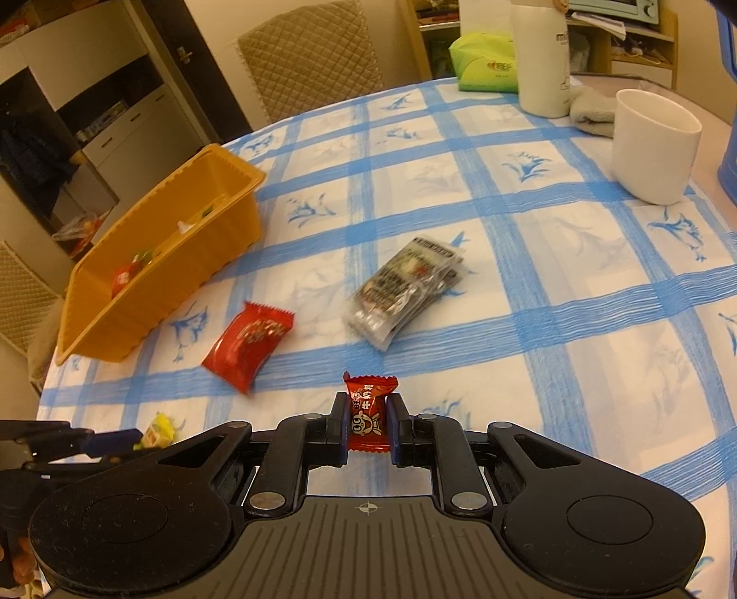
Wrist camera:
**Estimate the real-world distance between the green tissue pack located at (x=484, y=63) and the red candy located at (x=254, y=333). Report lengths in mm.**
Straight-line distance, the green tissue pack located at (x=484, y=63) to the red candy located at (x=254, y=333): 456 millimeters.

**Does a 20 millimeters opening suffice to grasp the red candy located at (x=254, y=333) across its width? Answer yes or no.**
no

